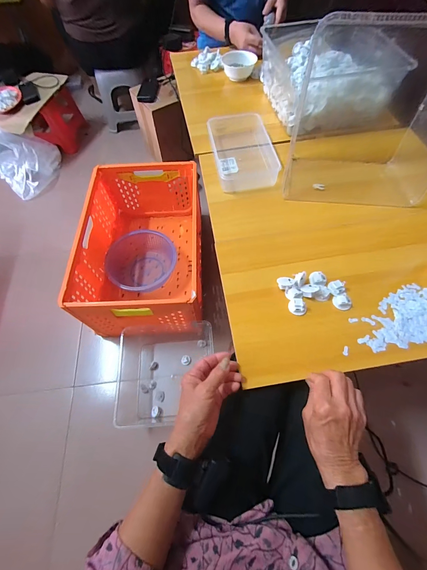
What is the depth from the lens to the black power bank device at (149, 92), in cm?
119.4
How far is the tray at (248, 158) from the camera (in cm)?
66.1
